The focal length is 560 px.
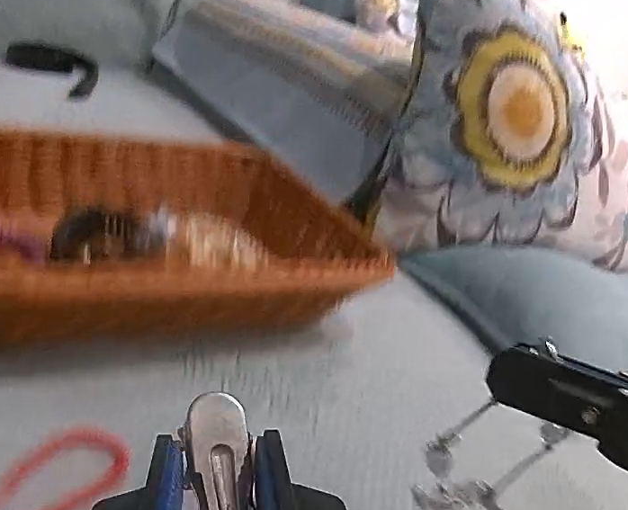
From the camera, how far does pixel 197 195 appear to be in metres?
0.447

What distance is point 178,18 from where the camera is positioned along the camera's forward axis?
1.126 m

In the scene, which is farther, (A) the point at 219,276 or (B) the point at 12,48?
(B) the point at 12,48

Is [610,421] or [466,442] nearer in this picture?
[610,421]

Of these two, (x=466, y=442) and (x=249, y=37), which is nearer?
(x=466, y=442)

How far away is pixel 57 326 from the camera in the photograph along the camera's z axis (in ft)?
0.809

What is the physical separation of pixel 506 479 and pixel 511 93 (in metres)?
0.408

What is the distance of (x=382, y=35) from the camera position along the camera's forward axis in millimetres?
1378

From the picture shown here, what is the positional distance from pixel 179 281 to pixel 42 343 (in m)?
0.083

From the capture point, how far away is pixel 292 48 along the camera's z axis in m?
0.829

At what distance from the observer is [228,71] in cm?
92.7

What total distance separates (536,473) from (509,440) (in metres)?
0.034

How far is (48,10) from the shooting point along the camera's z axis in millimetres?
976

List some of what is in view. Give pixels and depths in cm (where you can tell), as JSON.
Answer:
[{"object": "red beaded bracelet", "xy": [50, 486]}, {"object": "silver metal hair clip", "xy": [222, 486], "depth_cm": 10.8}]

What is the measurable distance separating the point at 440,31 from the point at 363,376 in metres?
0.396

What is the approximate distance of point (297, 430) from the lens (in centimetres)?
28.2

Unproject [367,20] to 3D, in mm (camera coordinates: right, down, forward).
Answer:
(159, -621, 1376)

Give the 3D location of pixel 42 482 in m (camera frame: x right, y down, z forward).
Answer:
(-0.107, 0.091, 0.189)
